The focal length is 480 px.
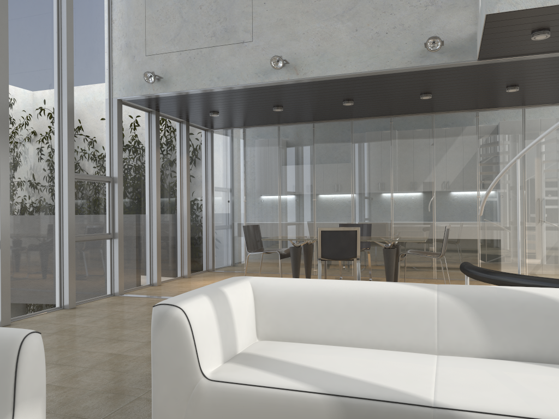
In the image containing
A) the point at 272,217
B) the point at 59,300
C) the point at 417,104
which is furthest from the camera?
the point at 272,217

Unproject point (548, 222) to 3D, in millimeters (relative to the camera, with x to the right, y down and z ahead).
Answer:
(4064, 194, 7302)

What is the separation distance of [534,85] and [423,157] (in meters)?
2.10

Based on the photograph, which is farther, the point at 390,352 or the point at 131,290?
the point at 131,290

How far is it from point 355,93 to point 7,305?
4797 millimetres

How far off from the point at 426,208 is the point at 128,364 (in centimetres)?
567

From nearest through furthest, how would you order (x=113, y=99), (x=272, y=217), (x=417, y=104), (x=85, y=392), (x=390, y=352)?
(x=390, y=352)
(x=85, y=392)
(x=113, y=99)
(x=417, y=104)
(x=272, y=217)

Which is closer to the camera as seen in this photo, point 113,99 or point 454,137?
point 113,99

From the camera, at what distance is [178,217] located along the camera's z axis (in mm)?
8250

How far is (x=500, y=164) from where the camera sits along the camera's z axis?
7.52 meters

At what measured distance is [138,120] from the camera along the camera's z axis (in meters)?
7.23

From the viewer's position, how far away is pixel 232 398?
216 centimetres

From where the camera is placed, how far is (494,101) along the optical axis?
23.1ft

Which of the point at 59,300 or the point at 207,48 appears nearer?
the point at 59,300

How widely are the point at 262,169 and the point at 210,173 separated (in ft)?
3.43

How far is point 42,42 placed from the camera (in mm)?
5531

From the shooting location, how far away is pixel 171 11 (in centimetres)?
630

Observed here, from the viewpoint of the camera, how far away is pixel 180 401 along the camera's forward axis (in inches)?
88.4

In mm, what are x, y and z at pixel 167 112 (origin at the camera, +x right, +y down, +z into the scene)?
(-1756, -1517, 7579)

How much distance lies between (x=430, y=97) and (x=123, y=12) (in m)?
4.33

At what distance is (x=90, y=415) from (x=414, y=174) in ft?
21.1

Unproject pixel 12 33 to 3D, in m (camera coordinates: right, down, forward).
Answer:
(-2.84, -1.87, 5.15)

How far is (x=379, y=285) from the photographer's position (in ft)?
8.99
